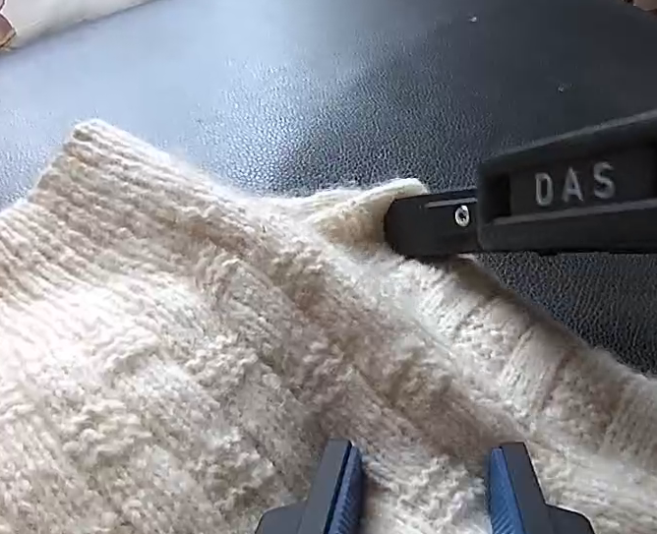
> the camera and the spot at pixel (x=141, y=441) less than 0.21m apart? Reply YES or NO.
YES.
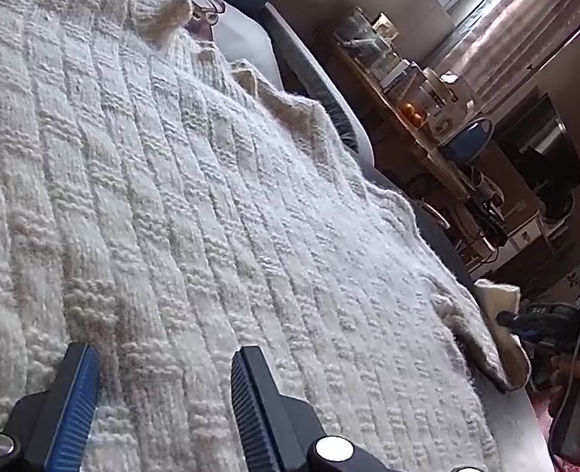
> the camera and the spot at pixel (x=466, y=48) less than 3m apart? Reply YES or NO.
YES.
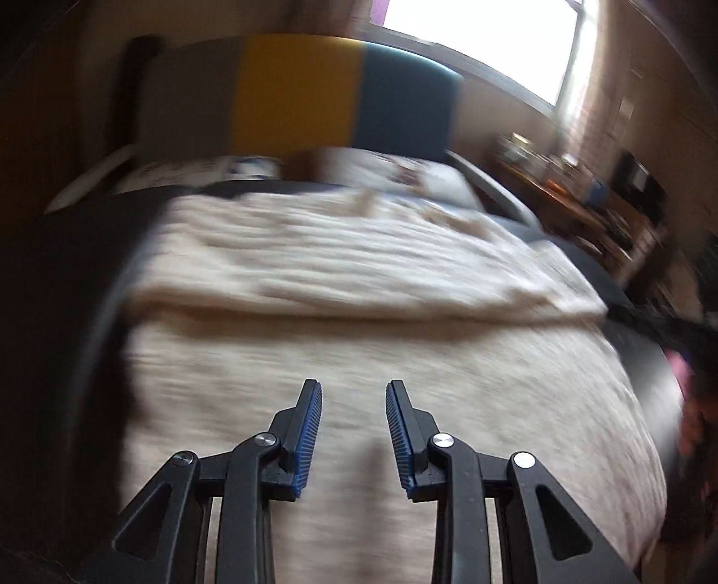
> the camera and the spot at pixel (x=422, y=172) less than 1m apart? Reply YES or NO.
YES.
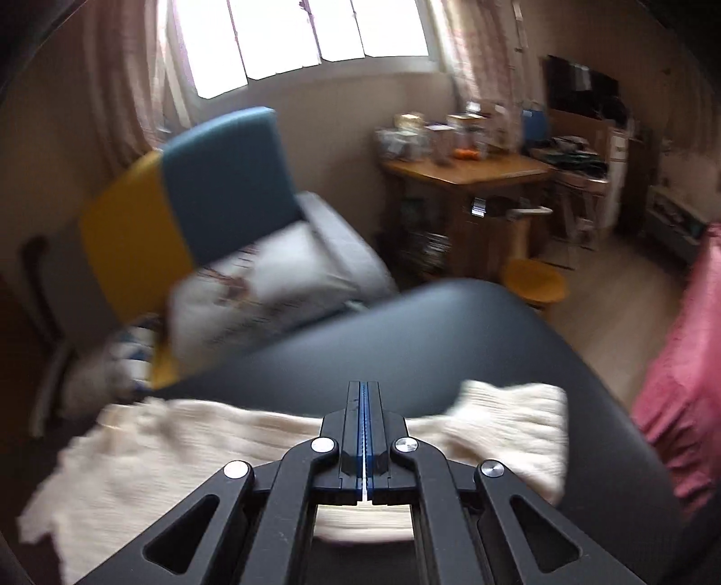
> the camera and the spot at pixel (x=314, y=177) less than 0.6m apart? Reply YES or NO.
NO.
